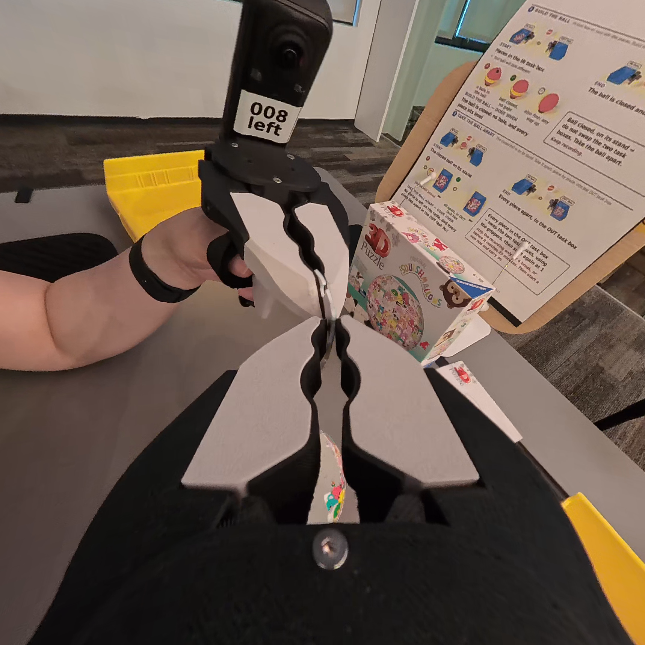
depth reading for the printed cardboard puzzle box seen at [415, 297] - 15.8 inches.
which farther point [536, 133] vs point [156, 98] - Point [156, 98].
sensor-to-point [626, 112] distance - 12.4 inches.
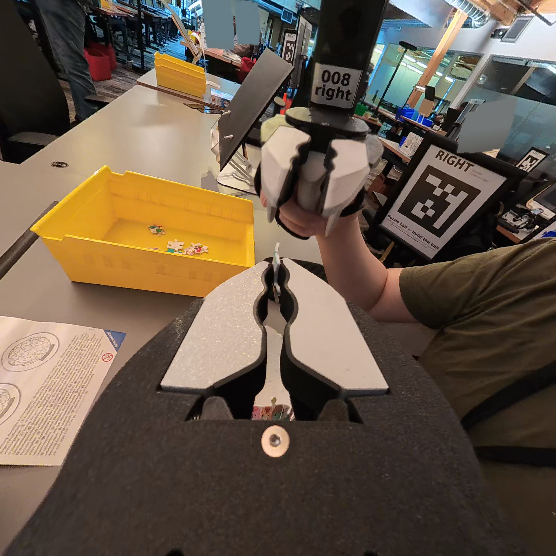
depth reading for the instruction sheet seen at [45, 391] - 10.2 inches.
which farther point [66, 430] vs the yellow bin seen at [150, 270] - The yellow bin seen at [150, 270].
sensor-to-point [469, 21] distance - 190.1 inches.
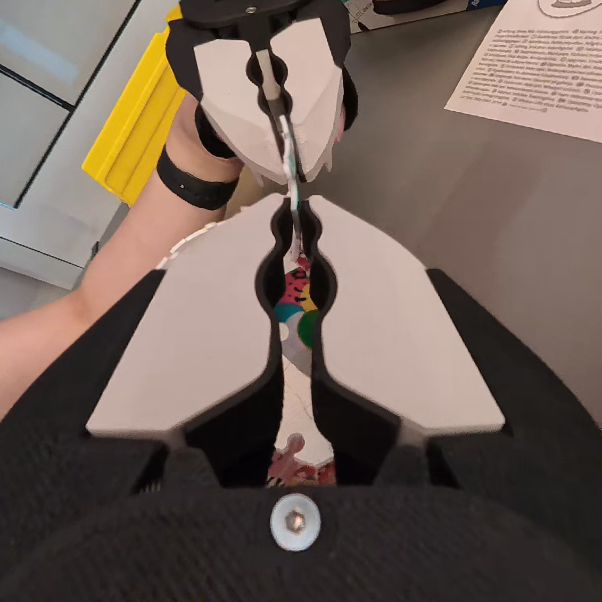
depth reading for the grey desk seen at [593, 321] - 6.7 inches.
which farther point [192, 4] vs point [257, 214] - Point [192, 4].
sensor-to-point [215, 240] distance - 4.1 inches.
